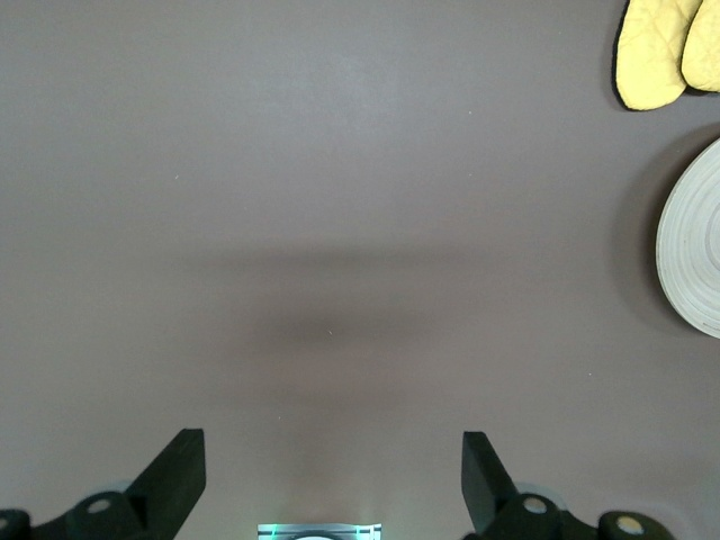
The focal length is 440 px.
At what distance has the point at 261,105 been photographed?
1.708ft

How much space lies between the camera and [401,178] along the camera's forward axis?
1.804ft

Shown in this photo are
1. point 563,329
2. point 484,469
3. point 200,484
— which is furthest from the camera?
point 563,329

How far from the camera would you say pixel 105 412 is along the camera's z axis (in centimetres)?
61.7

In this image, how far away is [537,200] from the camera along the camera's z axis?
0.566 meters

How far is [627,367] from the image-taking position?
63.6cm

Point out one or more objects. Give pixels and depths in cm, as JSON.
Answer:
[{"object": "plate", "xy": [696, 253], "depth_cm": 56.7}]

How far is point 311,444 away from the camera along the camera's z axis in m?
0.644

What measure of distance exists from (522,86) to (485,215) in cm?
16.2

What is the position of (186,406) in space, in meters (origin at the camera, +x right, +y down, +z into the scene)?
(-0.253, 0.188, 0.619)

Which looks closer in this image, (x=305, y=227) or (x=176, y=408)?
(x=305, y=227)

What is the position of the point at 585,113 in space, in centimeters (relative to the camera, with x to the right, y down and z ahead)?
(27.7, -20.2, 54.0)

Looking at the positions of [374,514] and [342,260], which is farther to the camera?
[374,514]

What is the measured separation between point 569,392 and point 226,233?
0.538 metres

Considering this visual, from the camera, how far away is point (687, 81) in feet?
1.676

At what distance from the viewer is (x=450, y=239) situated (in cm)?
57.3

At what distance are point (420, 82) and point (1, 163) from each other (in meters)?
0.516

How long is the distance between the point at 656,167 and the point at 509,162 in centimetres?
19.7
